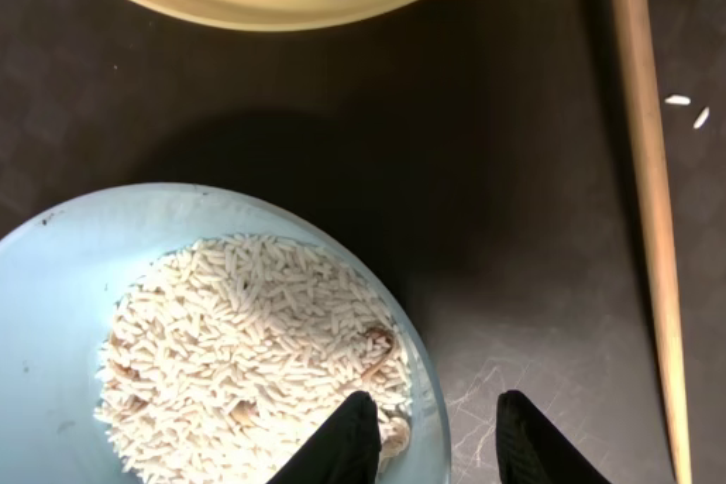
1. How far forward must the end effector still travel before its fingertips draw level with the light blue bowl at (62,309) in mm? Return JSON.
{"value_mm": 30}
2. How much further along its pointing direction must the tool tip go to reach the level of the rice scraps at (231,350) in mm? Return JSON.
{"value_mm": 37}
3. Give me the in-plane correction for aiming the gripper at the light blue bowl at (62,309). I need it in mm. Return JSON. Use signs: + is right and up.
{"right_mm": -97, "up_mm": 6}
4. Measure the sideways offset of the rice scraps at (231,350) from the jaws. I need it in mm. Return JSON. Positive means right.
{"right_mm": -58}
